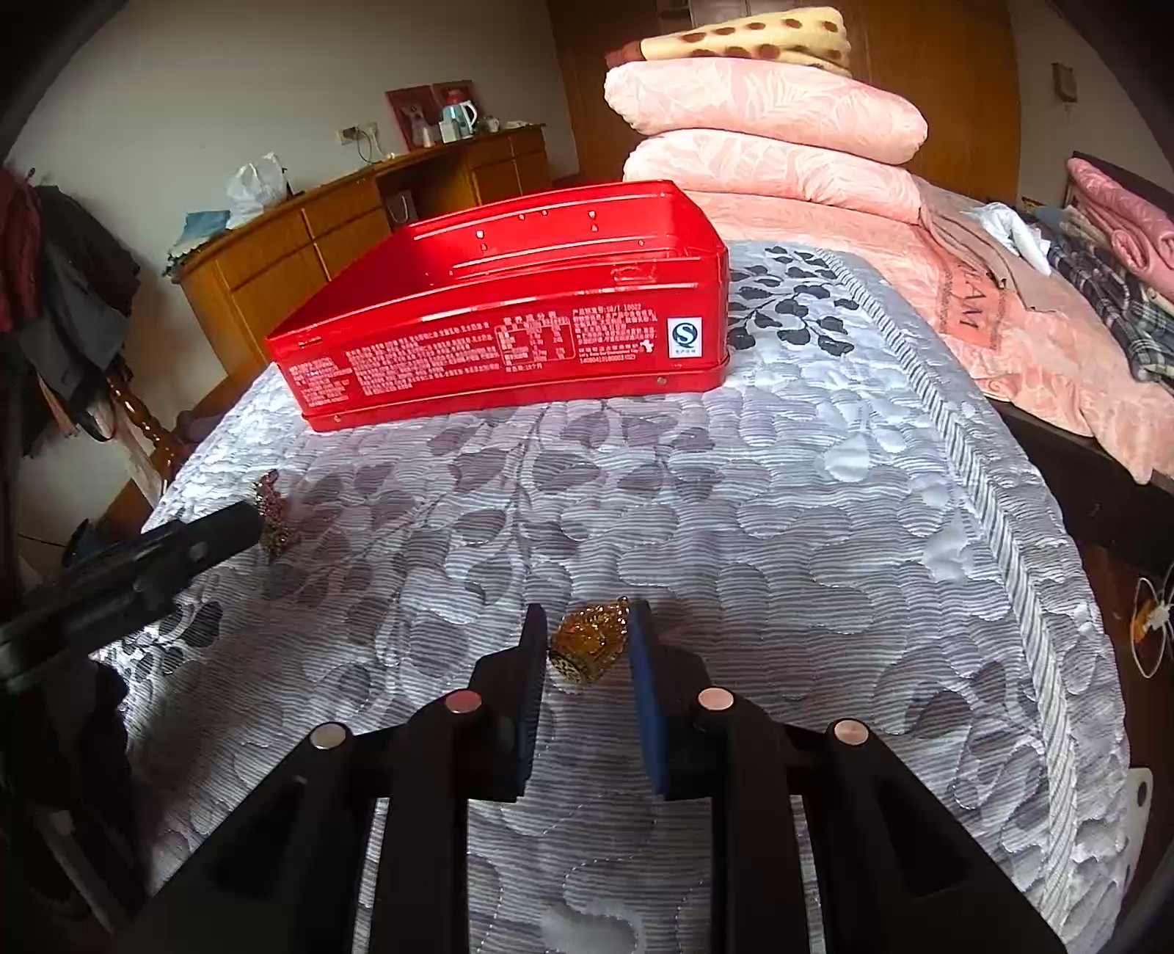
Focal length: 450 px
[request] For the log: distance between the small gold ornament at pixel (x=584, y=654) and the red tin at pixel (x=514, y=346)?
[reply] ~139 mm
[request] Depth-wise, which is further back, the small gold ornament or the red tin?
[reply] the red tin
[request] Estimate the small gold ornament's real width, not how big it looks in the image.
[reply] ~19 mm
